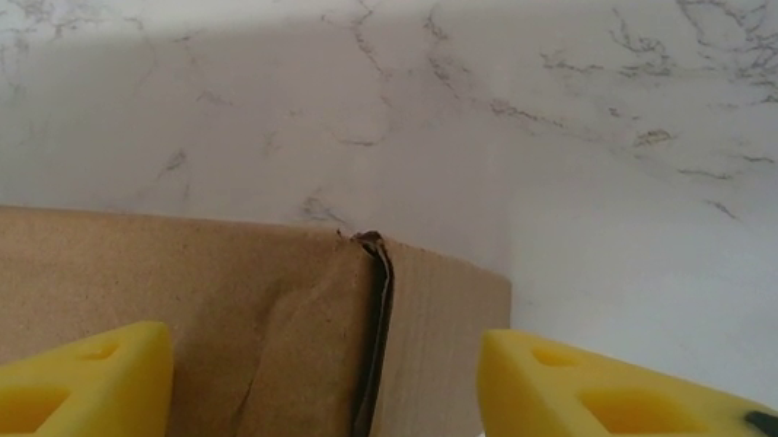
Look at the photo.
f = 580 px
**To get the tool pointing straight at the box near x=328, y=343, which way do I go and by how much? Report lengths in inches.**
right by 0.0 in, then up by 0.3 in

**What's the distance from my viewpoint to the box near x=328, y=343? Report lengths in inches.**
3.3 in

